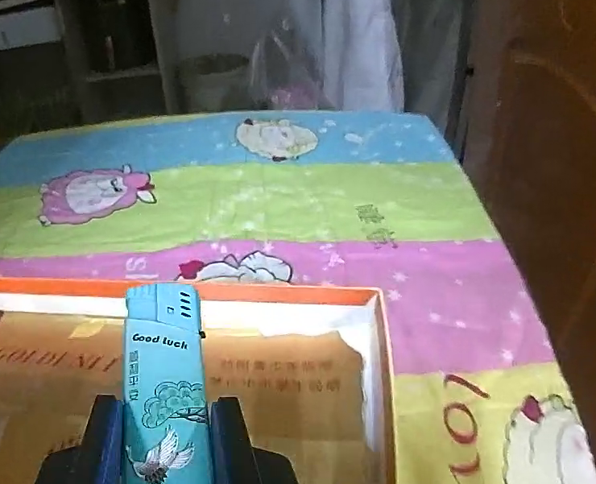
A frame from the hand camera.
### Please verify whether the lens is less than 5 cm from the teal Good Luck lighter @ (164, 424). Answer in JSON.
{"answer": false}

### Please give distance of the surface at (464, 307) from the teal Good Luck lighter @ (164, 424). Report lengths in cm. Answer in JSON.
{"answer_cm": 26.7}

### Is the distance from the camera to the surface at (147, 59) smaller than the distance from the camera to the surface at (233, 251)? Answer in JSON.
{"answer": false}

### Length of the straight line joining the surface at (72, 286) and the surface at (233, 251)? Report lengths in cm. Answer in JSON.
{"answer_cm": 12.4}

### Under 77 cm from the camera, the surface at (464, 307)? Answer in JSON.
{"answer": true}

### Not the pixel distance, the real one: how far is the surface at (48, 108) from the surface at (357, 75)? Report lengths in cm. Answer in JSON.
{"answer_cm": 117.4}

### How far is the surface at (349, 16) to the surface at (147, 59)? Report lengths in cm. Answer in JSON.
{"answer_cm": 74.6}

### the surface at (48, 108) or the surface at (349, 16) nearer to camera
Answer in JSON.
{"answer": "surface at (349, 16)"}

